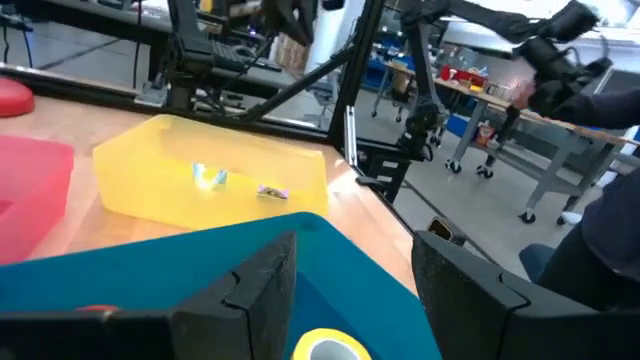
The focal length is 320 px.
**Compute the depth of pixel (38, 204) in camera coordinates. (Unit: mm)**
267 millimeters

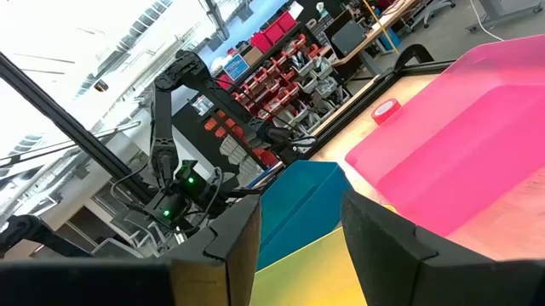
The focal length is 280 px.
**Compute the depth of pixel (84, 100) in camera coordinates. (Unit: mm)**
3895 millimeters

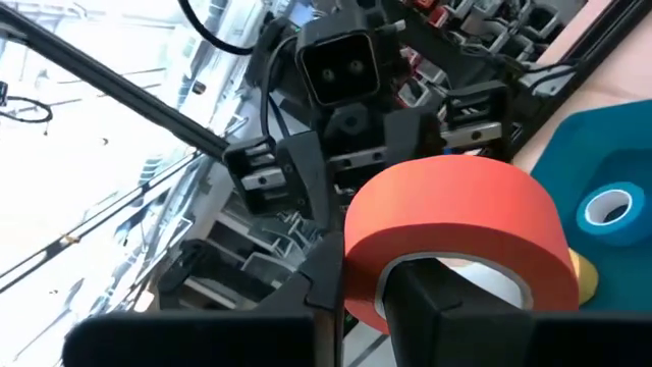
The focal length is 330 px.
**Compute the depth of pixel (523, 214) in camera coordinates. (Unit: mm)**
75 millimeters

